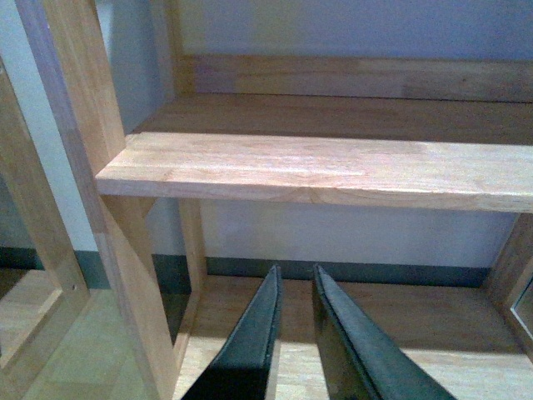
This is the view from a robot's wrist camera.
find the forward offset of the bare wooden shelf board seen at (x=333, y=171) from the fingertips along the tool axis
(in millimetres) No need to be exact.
Around 191 mm forward.

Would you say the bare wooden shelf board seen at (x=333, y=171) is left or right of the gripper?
The answer is right.

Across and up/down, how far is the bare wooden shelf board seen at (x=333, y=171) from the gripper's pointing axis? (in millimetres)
Move the gripper 50 mm right and 52 mm down.

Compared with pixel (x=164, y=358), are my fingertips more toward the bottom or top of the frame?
The fingertips are closer to the top edge than pixel (x=164, y=358).

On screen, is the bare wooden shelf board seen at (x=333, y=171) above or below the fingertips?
In the image, the bare wooden shelf board seen at (x=333, y=171) is above the fingertips.

